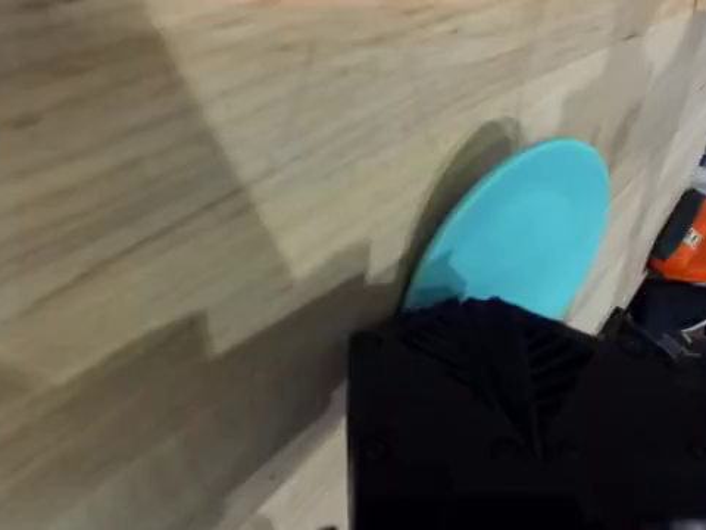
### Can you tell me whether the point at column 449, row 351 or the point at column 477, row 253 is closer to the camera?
point at column 449, row 351

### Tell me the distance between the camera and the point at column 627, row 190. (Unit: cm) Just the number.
48.4

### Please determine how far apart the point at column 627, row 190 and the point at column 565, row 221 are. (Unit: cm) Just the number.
31.6

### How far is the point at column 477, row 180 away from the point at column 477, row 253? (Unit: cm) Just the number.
2.7

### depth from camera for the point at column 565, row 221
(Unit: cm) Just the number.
21.5

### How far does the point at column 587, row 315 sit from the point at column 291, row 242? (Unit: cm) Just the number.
50.2

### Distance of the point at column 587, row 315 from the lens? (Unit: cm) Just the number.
56.0

